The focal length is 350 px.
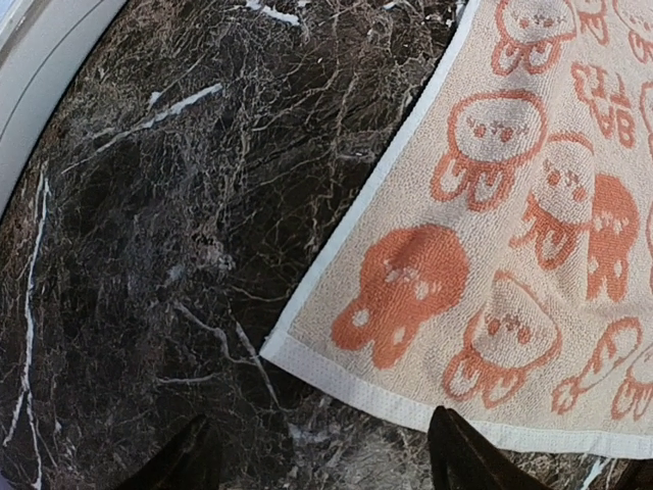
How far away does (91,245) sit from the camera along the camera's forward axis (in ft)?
0.558

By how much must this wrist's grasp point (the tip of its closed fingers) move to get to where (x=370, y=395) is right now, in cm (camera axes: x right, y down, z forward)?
(2.2, 1.4, 5.7)

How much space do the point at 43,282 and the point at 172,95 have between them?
0.141m

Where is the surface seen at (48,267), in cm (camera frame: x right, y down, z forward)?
(-16.8, 1.3, 17.4)

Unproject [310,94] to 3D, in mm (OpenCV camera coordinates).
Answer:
(-4, -74, 160)

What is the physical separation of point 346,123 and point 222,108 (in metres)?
0.063

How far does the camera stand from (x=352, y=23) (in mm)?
160

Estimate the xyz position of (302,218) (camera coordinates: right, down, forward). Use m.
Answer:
(-0.007, -0.012, 0.158)

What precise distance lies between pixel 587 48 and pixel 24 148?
35.7 centimetres

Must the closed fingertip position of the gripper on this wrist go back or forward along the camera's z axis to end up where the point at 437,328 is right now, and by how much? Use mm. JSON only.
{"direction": "forward", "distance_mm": 54}

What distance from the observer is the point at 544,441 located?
0.452ft

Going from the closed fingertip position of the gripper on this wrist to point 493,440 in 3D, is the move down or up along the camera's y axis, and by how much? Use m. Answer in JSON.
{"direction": "down", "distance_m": 0.043}

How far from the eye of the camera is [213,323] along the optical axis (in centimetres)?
16.0

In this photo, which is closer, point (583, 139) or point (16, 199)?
point (583, 139)

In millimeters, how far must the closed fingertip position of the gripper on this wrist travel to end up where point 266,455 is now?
85

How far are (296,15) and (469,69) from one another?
9.7 centimetres

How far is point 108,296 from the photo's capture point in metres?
0.167

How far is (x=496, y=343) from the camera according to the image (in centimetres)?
14.4

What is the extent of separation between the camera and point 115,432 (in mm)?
164

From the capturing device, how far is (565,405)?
5.42 inches

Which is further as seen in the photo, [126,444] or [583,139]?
[126,444]

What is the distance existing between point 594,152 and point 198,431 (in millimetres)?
213

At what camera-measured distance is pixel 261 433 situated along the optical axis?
6.08 inches

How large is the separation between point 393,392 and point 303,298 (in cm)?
6.0

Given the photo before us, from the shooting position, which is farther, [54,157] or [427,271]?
[54,157]
